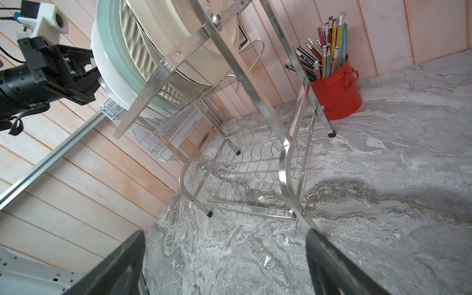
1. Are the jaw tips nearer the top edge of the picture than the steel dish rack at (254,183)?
no
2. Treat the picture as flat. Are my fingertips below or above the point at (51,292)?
above
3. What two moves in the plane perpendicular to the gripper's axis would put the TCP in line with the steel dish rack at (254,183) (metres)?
right: 0.088; down: 0.211
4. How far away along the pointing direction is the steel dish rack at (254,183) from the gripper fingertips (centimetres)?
30.3
